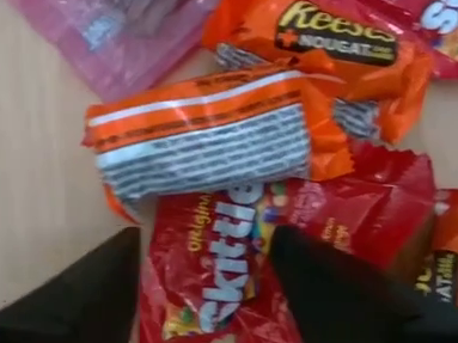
- Would pushing the pinkish-mauve packet near (124, 1) to the right, as seen from the camera, move it toward the orange wrapped bar near (213, 135)?
[a] yes [b] no
- [a]
- If the orange wrapped bar near (213, 135) were stacked directly on top of the pinkish-mauve packet near (124, 1), which way would the orange wrapped bar near (213, 135) have to shift sideways in the image: left or right?
[a] right [b] left
- [b]
